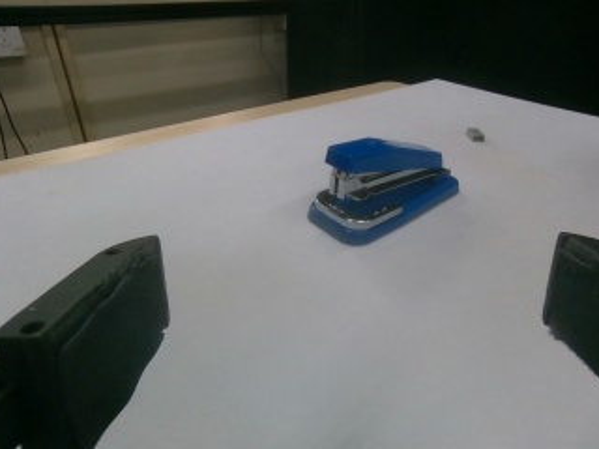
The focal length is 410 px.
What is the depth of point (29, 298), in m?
0.222
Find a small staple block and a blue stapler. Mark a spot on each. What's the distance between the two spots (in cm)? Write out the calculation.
Small staple block: pixel (476, 135), depth ≈ 45.5 cm
Blue stapler: pixel (392, 182), depth ≈ 30.3 cm
Offset in the image plane ≈ 14.2 cm
Depth offset = 45.5 - 30.3 = 15.2 cm
Straight-line distance = √(offset in the image plane² + depth offset²) = √(14.2² + 15.2²) = 20.8 cm
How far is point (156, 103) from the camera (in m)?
1.480
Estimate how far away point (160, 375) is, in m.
0.184
